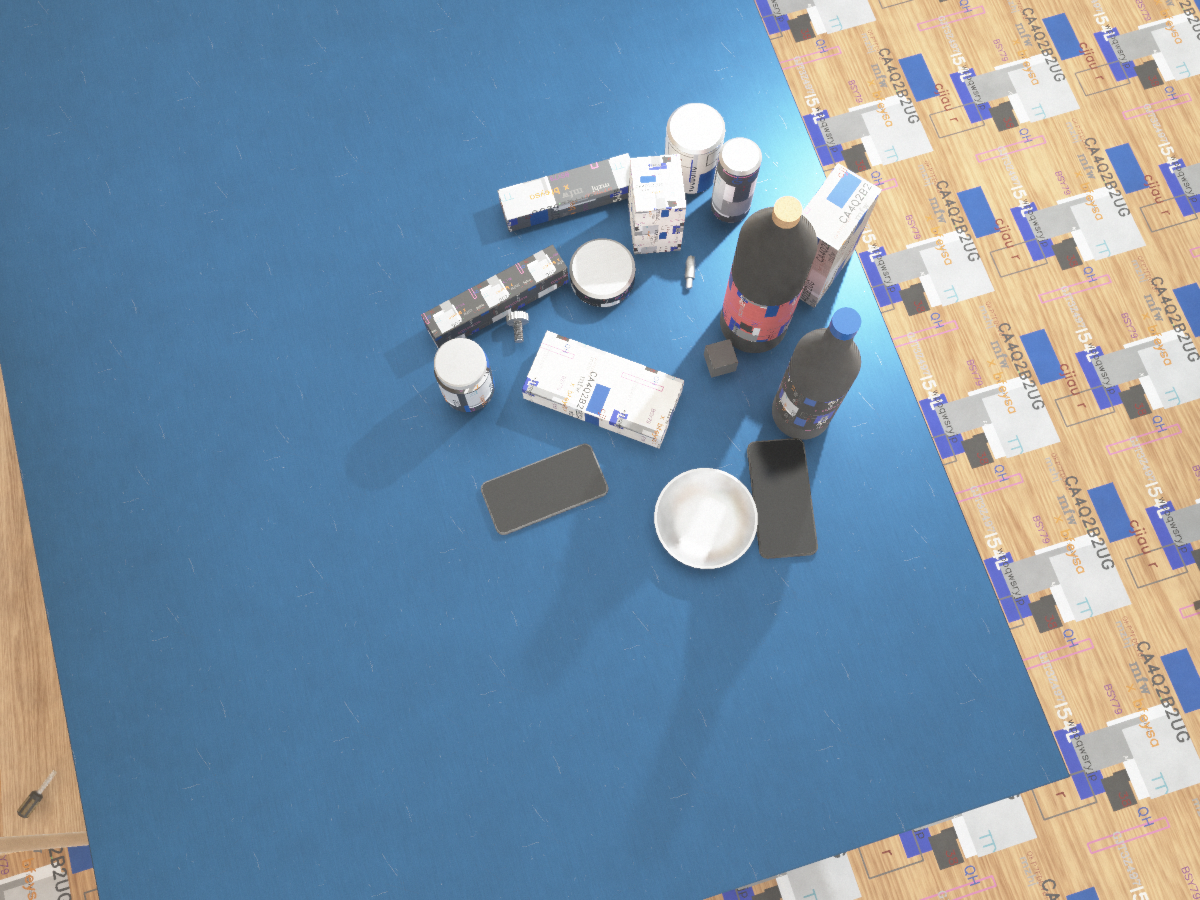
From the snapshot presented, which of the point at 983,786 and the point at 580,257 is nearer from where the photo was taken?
the point at 983,786

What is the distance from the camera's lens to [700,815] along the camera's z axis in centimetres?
139.1

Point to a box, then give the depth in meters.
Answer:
(602, 389), 1.497 meters

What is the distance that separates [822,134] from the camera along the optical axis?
2.34m

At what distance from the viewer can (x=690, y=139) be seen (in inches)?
59.48

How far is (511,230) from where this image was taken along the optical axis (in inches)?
62.79

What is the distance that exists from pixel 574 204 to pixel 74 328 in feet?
2.20

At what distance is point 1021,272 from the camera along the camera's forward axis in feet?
7.42

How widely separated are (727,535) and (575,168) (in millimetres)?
522

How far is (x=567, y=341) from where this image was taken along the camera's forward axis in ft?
4.97

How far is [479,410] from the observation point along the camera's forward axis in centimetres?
153.0

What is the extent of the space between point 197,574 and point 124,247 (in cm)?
46.0

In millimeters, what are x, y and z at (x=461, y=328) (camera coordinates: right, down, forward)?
(-175, -154, 1524)

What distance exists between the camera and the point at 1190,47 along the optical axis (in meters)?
2.39

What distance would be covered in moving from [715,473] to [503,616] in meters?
0.31

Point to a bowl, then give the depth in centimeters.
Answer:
[706,518], 148.4 centimeters

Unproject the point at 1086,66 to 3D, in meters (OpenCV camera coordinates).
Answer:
(0.963, -0.759, 2.382)

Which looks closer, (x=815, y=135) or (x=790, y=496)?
(x=790, y=496)

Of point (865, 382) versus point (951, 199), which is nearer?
point (865, 382)
